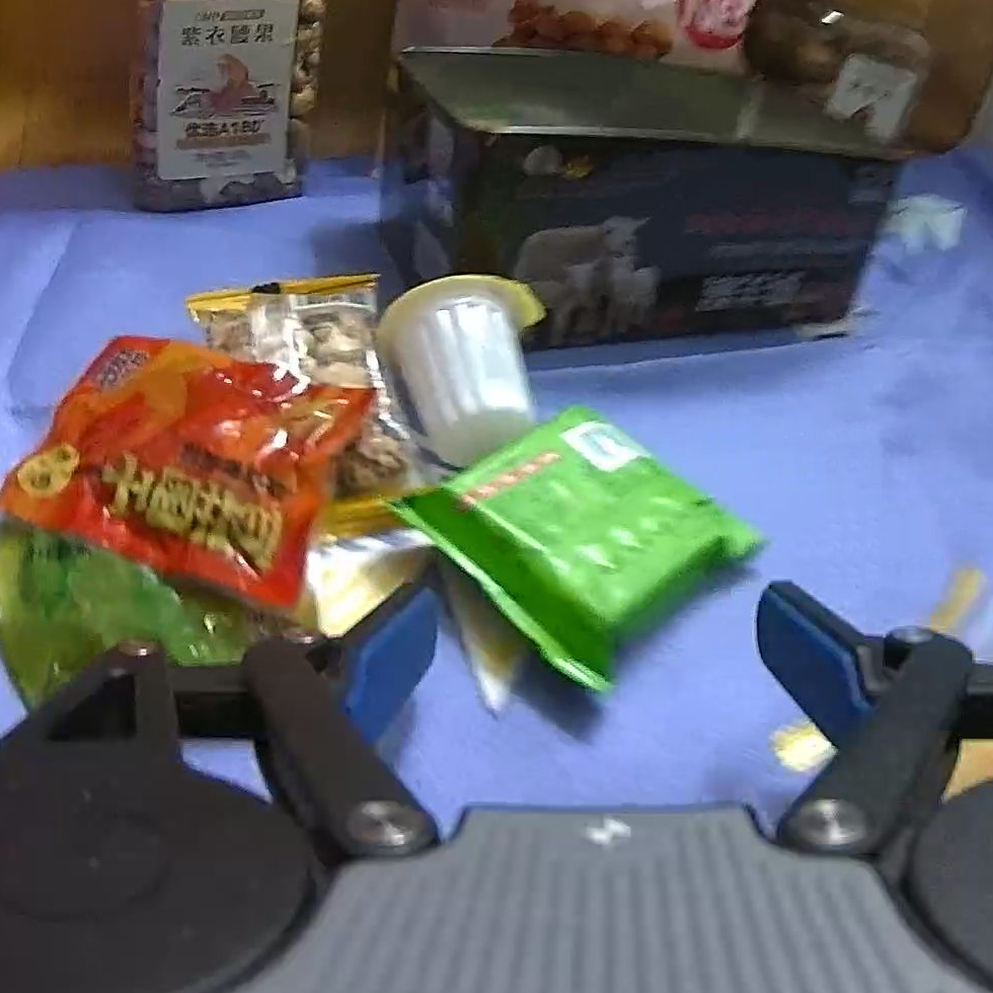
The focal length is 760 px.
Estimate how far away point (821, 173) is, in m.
0.280
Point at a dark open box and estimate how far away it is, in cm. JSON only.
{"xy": [651, 213], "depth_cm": 25.6}
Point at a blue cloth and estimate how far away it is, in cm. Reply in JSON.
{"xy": [944, 456], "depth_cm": 27.2}
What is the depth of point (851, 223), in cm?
30.6
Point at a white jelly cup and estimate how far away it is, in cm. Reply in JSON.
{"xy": [463, 360], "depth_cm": 20.6}
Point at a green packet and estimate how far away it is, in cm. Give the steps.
Location: (590, 527)
Edge pixels: (501, 448), (669, 614)
Size in pixels = sqrt((669 - 501)^2 + (614 - 448)^2) = 236 px
Real size ≈ 6.1 cm
Distance = focal length * real size / size in pixels = 760 * 6.1 / 236 = 19.6 cm
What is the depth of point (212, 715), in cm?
8.3
